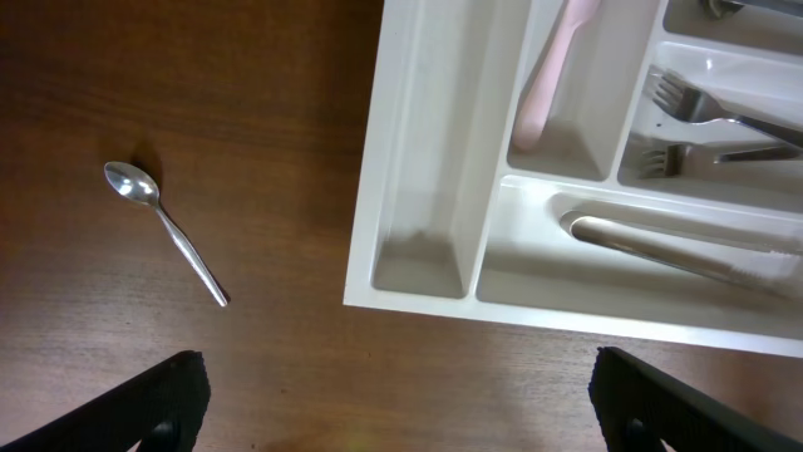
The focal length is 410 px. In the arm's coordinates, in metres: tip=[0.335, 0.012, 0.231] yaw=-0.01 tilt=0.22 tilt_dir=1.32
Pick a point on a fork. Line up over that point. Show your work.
Fork: pixel (681, 99)
Going straight down, the gripper lands at: (386, 199)
Offset right in the image ≈ 0.230 m
Offset up in the image ≈ 0.077 m
Image right, in the arm's axes = (cos(yaw), sin(yaw)) = (cos(-0.01), sin(-0.01)) = (1.000, -0.010)
Image up, in the arm's axes = (-sin(yaw), cos(yaw)) = (0.010, 1.000)
Move = offset right × image right + offset up × image up = 0.230 × (1.000, -0.010) + 0.077 × (0.010, 1.000) = (0.231, 0.075) m
New position = tip + move = (0.335, 0.012) + (0.231, 0.075) = (0.566, 0.087) m
Length of the move = √(0.231² + 0.075²) = 0.243 m
Lined up before the move (within 0.02 m)? 0.243 ≥ 0.02, so no
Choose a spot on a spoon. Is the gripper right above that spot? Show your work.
Spoon: pixel (129, 180)
Going straight down, the gripper lands at: (386, 199)
Offset right in the image ≈ -0.189 m
Offset up in the image ≈ 0.016 m
Image right, in the arm's axes = (cos(yaw), sin(yaw)) = (cos(-0.01), sin(-0.01)) = (1.000, -0.010)
Image up, in the arm's axes = (-sin(yaw), cos(yaw)) = (0.010, 1.000)
Move = offset right × image right + offset up × image up = -0.189 × (1.000, -0.010) + 0.016 × (0.010, 1.000) = (-0.189, 0.018) m
New position = tip + move = (0.335, 0.012) + (-0.189, 0.018) = (0.146, 0.030) m
Length of the move = √((-0.189)² + 0.018²) = 0.190 m
Lined up (within 0.02 m)? 0.190 ≥ 0.02, so no
